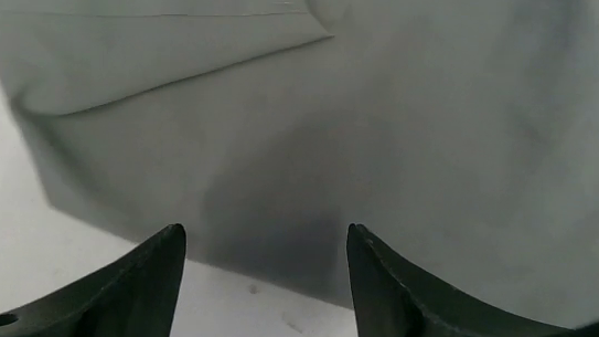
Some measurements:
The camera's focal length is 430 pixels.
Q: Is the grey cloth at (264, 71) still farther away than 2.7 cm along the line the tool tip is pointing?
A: Yes
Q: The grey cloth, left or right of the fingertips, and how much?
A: Left by 0.2 cm
